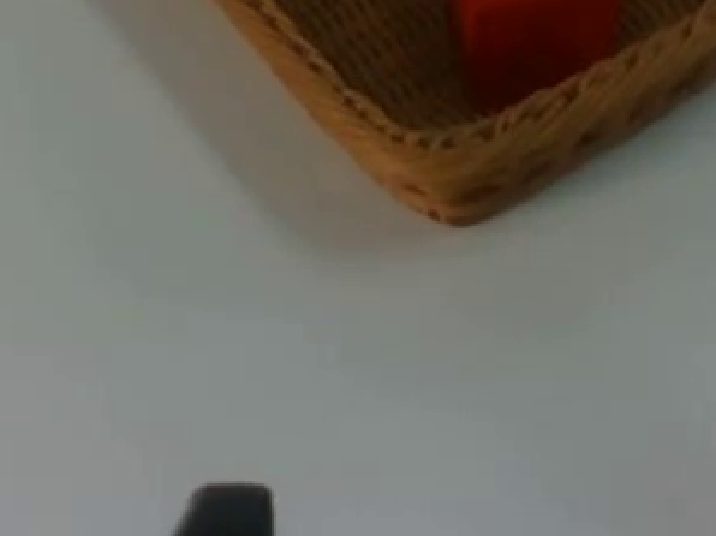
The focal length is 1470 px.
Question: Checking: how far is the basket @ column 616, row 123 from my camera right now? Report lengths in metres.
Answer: about 0.492 m

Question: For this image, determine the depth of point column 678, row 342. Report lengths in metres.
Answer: about 0.470 m

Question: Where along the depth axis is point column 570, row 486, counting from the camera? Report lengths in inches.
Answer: about 17.4 in

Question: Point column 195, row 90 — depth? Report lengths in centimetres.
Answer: about 54.4 cm

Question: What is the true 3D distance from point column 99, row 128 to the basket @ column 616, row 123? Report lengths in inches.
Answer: about 7.3 in

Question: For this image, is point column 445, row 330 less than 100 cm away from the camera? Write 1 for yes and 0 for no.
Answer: 1

